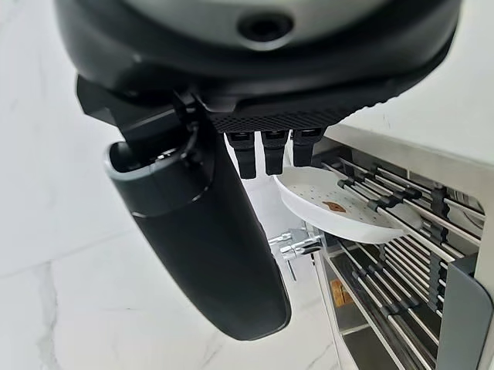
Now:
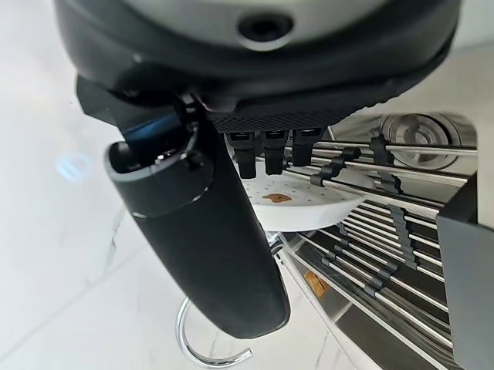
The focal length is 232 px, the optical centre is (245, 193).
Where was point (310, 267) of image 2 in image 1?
[340, 276]
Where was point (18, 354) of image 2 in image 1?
[99, 248]
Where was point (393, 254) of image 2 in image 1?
[419, 292]
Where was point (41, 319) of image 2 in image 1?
[122, 230]
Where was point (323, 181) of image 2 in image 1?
[377, 207]
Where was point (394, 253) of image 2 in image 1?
[421, 291]
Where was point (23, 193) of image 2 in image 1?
hidden
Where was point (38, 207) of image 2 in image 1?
hidden
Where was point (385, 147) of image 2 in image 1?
[436, 199]
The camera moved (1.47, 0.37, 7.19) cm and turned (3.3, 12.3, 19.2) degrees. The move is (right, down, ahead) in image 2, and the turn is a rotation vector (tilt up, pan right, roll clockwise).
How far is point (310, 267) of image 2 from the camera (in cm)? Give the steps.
Same point in image 1: (340, 276)
Lens distortion: small
With the camera's turn undone = (340, 276) rotated by (-3.3, -12.3, -19.2) degrees = (310, 258)
Parallax in y = 258 - 267 = -9 px, too small to triangulate
Estimated depth ≈ 46.7 cm
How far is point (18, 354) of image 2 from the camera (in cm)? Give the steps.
Same point in image 1: (99, 248)
Lens distortion: too large to triangulate
Estimated depth ≈ 44.8 cm
